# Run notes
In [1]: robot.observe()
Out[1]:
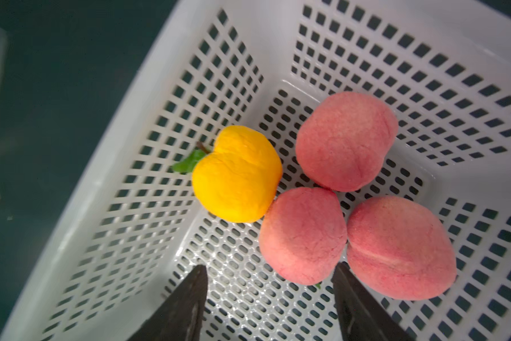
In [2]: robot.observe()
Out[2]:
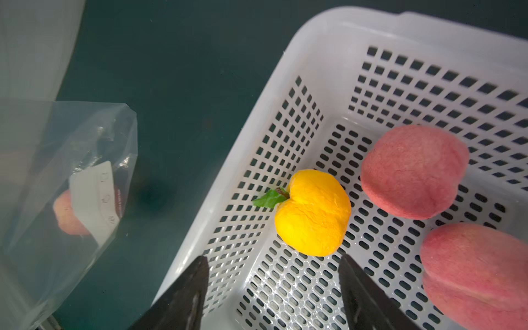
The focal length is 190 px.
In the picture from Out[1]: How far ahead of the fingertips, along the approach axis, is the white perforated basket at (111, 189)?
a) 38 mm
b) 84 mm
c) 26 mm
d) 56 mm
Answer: a)
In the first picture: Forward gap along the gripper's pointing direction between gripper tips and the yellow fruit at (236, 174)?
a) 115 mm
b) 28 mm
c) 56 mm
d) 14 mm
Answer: c)
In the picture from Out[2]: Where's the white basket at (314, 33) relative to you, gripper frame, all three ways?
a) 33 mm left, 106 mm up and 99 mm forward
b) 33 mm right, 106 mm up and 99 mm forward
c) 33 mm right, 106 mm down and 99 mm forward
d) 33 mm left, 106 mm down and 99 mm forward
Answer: b)
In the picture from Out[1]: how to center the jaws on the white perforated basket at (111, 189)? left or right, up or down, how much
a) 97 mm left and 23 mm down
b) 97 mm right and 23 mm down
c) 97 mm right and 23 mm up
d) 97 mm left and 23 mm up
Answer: d)
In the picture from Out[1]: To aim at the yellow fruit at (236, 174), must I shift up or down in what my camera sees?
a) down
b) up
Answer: b)
